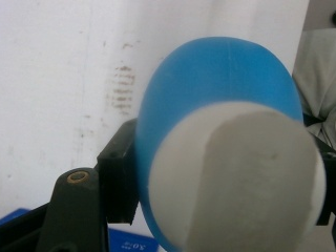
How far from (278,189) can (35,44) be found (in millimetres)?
403

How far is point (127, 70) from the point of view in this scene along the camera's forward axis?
343mm

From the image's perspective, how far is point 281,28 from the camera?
0.30 meters

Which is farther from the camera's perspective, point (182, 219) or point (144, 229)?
point (144, 229)

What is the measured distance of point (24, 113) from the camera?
1.240 ft

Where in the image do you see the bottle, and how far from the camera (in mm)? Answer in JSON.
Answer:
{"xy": [221, 94], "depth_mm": 72}

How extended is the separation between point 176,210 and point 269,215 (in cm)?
2.6

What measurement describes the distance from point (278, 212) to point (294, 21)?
325 millimetres

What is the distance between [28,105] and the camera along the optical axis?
1.229ft

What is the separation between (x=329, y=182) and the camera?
73 millimetres

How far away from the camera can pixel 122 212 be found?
0.08 metres

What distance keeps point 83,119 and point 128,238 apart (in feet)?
0.66

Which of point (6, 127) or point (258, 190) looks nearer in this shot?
point (258, 190)

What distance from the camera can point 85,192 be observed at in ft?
0.22

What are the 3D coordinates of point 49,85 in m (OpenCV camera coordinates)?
(-0.182, -0.062, 0.365)

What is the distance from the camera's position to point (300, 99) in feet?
1.55

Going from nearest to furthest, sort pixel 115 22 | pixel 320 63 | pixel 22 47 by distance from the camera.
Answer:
1. pixel 115 22
2. pixel 22 47
3. pixel 320 63

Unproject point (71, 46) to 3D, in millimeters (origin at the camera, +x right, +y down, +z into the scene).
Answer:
(-142, -118, 351)
